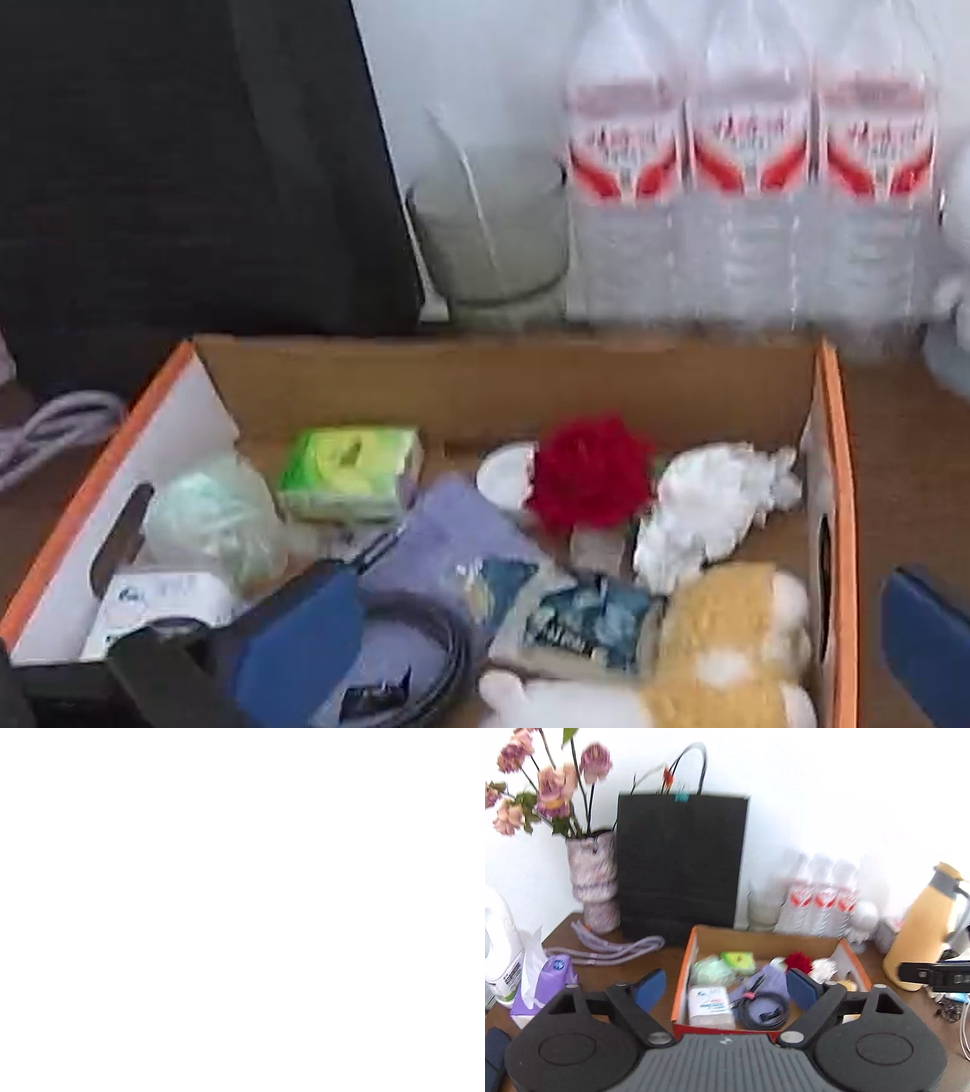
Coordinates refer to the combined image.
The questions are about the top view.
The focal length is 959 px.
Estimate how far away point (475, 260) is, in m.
0.485
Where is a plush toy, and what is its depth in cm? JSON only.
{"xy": [675, 722], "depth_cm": 29.5}
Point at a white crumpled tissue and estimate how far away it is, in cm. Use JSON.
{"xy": [713, 492], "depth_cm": 40.6}
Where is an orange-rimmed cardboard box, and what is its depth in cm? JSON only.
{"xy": [839, 518], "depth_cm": 33.9}
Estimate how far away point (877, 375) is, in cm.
51.1
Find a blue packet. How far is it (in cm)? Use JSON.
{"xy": [586, 620], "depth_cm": 34.4}
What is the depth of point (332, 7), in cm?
45.7
